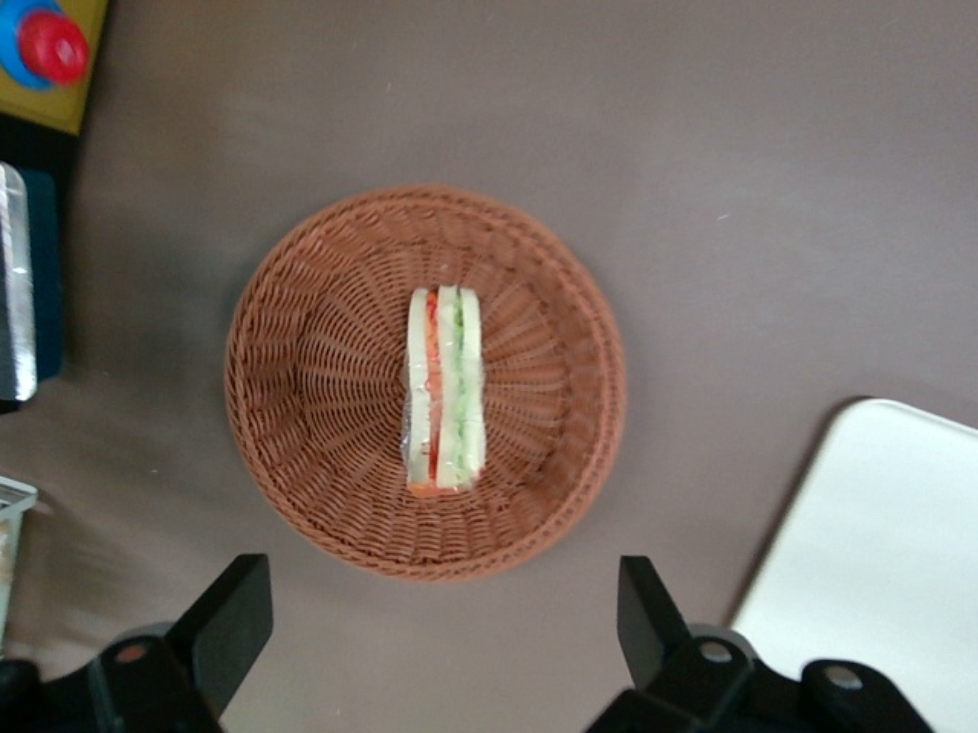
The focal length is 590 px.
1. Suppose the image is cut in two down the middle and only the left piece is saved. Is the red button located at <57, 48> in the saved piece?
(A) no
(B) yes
(B) yes
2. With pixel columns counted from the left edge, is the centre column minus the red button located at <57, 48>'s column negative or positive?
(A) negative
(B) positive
(B) positive
